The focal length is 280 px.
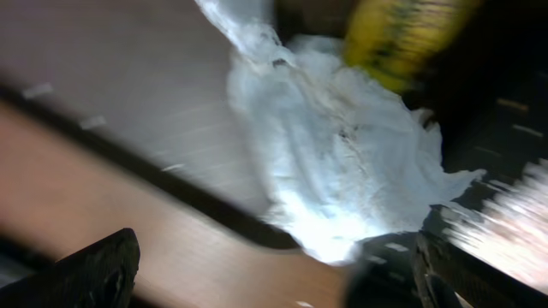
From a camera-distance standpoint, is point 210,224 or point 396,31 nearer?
point 396,31

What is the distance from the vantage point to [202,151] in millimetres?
172

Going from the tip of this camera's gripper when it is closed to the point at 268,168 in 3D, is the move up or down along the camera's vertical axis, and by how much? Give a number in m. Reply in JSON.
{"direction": "up", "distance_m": 0.026}

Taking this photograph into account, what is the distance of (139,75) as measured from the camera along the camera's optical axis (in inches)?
6.36

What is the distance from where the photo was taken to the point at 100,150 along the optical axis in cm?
18.0

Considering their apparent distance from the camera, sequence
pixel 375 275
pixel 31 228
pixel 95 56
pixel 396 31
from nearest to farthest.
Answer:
1. pixel 396 31
2. pixel 95 56
3. pixel 375 275
4. pixel 31 228

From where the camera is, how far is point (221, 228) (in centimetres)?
19.2

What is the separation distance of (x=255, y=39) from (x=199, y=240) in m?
0.140

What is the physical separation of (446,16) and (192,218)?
0.188 meters

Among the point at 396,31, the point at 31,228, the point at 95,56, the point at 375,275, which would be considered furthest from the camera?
the point at 31,228

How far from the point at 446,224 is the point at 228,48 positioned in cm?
16.4

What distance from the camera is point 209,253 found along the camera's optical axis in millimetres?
201

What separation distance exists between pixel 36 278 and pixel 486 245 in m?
0.212

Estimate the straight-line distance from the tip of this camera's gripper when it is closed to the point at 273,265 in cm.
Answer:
11.2

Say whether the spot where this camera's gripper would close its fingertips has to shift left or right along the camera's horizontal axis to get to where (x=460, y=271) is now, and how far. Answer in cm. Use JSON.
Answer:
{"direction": "right", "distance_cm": 4.9}

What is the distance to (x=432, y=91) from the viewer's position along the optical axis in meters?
0.143

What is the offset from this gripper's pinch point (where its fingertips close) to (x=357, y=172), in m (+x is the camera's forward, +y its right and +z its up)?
(0.054, 0.046, 0.024)

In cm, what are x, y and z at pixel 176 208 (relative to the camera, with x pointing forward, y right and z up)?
(19.2, -6.6, -3.9)

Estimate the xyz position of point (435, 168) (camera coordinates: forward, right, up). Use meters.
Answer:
(0.151, 0.090, -0.009)

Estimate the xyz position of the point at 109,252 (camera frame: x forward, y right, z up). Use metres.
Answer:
(0.079, -0.047, -0.029)

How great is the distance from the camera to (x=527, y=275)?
0.553 ft

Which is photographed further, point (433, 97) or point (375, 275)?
point (375, 275)

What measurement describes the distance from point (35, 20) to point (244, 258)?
0.196m

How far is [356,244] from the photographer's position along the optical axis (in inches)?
7.17

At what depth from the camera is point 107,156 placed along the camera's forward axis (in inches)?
7.15

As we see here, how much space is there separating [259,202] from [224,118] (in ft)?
0.189

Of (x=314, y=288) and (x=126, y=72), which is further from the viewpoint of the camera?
(x=314, y=288)
